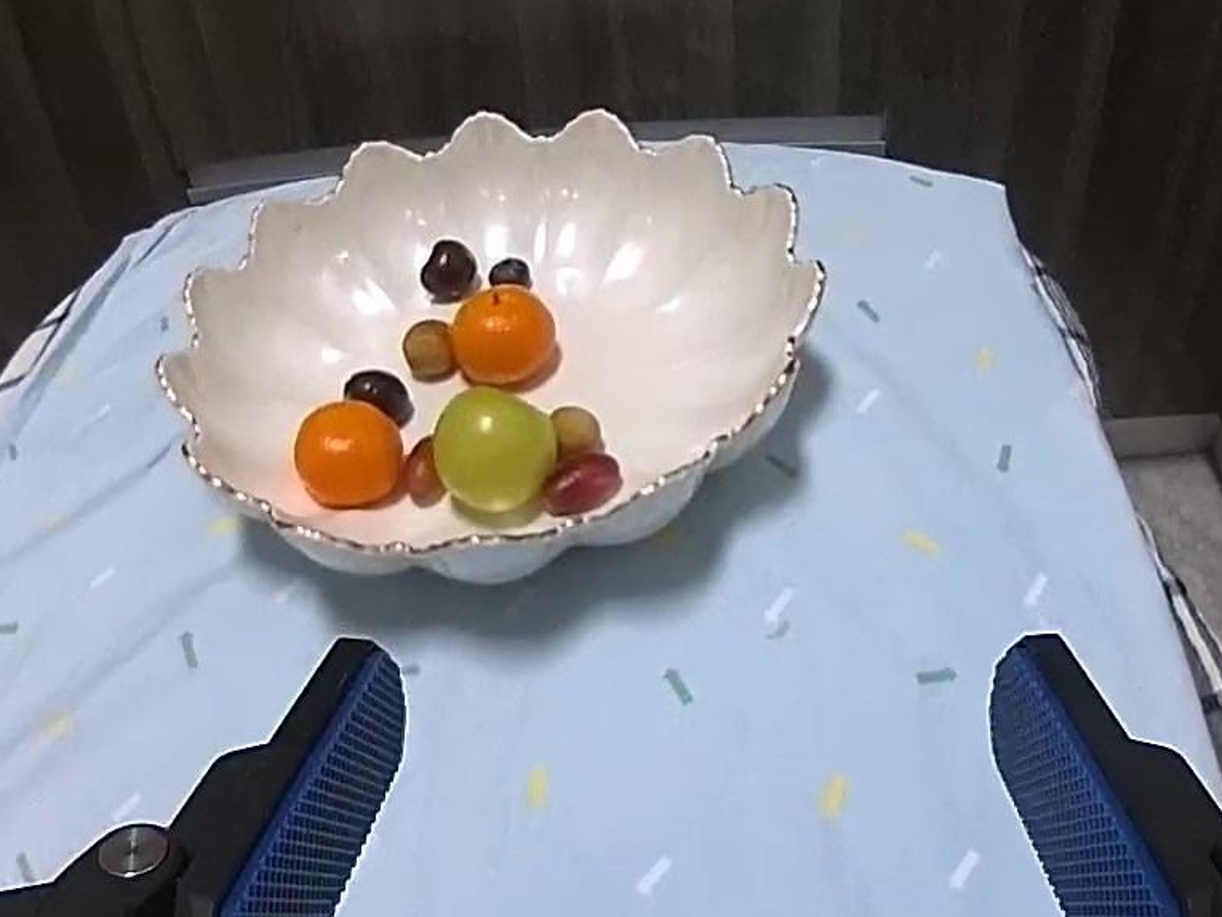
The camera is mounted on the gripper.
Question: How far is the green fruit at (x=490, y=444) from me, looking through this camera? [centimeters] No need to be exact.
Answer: 37 centimeters

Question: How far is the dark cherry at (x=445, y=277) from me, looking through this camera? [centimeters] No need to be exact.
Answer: 49 centimeters

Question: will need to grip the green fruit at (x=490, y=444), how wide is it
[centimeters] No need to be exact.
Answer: 5 centimeters

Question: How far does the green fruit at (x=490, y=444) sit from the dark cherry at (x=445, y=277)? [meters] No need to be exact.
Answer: 0.15 meters

